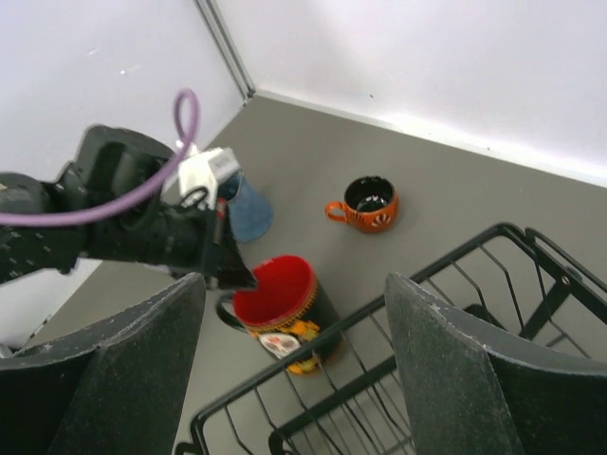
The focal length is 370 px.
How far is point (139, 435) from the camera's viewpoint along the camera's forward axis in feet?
0.29

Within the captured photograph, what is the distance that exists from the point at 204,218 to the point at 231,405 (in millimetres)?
262

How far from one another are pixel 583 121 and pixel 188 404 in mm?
656

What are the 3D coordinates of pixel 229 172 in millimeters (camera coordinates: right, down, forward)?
(-84, -65, 420)

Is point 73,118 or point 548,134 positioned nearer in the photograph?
point 548,134

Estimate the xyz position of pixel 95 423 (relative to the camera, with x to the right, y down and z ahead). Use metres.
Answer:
(-0.039, 0.036, 0.069)

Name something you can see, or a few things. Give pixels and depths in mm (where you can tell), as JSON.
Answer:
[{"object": "blue mug", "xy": [248, 210], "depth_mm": 598}, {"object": "small orange cup", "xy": [368, 204], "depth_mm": 585}, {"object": "red mug", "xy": [285, 308]}]

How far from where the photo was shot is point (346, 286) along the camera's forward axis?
0.54 metres

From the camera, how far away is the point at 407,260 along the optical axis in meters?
0.53

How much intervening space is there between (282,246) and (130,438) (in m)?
0.52

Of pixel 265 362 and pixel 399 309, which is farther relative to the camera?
pixel 265 362

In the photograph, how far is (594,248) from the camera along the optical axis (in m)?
0.47

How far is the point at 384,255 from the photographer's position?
1.796ft

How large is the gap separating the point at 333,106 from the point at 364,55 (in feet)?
0.49

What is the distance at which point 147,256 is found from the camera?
362 mm

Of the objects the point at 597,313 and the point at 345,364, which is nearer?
the point at 597,313

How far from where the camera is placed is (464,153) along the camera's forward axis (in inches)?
24.00

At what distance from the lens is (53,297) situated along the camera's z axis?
28.36 inches
